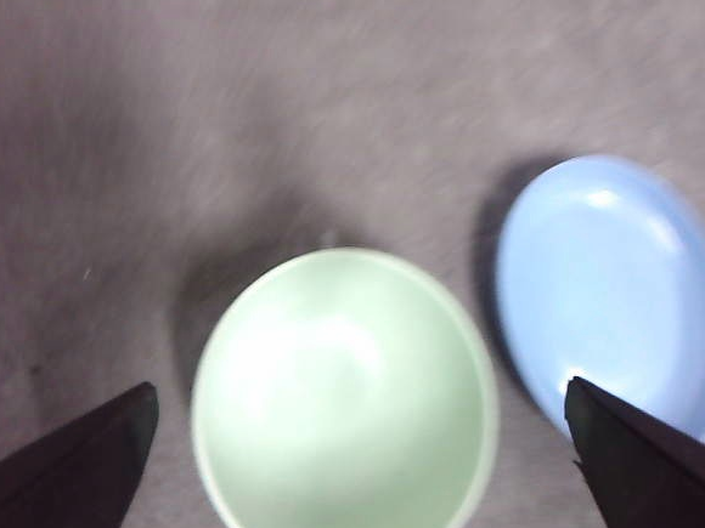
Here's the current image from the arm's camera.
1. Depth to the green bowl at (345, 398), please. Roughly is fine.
From the lens, the green bowl at (345, 398) is about 30 cm away.
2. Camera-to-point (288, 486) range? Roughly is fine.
The distance from the camera to point (288, 486) is 26 cm.
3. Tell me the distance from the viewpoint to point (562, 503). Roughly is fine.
The distance from the camera to point (562, 503) is 32 cm.
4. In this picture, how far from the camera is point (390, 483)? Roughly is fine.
Point (390, 483) is at a depth of 27 cm.
